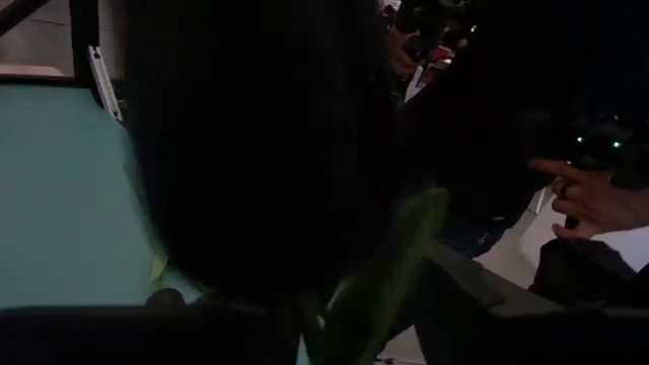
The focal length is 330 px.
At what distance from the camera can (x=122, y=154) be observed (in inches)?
21.13

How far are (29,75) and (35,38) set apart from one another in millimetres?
74

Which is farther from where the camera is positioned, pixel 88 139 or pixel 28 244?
pixel 88 139

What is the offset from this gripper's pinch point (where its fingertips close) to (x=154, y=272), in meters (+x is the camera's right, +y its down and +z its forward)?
(-0.200, 0.077, 0.251)

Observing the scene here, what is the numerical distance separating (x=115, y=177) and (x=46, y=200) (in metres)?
0.09

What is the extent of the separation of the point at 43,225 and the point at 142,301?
158 mm

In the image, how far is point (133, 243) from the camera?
390 mm

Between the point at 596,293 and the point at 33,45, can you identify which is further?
the point at 33,45

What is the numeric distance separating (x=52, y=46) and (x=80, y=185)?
15.46 inches

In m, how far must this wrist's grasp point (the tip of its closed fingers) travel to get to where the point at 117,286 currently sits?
0.33

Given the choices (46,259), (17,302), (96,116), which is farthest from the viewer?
(96,116)

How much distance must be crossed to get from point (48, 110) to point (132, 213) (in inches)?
12.86

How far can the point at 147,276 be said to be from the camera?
359 millimetres

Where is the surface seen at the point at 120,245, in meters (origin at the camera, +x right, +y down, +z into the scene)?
(-0.242, 0.070, 0.382)

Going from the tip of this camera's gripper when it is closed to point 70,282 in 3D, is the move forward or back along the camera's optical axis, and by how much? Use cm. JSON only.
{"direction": "forward", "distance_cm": 21.6}

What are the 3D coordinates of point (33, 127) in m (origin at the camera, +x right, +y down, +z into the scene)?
(-0.469, -0.094, 0.520)

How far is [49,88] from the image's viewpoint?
63.9cm

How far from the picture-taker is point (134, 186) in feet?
1.57

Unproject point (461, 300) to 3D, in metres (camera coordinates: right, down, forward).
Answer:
(0.027, 0.023, 0.066)

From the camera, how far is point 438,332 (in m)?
0.08

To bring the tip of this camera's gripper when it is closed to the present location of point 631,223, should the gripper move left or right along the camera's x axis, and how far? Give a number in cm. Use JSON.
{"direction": "right", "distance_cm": 35.4}

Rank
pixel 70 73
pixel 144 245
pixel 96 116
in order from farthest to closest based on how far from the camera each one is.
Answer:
pixel 70 73
pixel 96 116
pixel 144 245

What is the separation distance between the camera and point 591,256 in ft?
1.34

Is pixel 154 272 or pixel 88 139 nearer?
pixel 154 272

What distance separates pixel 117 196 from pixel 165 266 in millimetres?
157

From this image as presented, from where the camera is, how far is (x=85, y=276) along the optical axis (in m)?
0.34

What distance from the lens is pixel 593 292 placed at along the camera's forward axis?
403 mm
